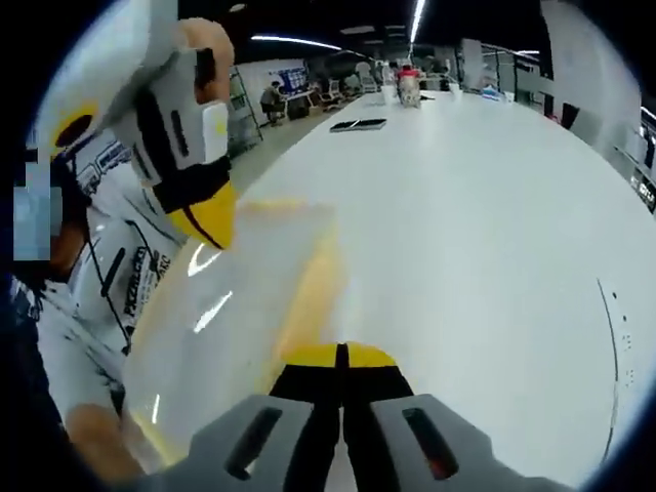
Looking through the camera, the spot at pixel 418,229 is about 8.5 inches away.
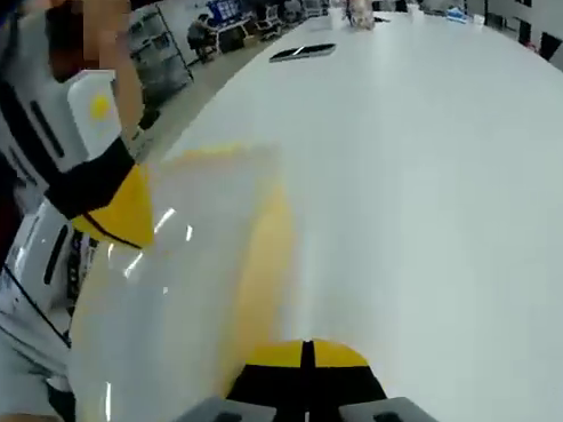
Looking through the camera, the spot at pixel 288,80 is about 15.6 inches away.
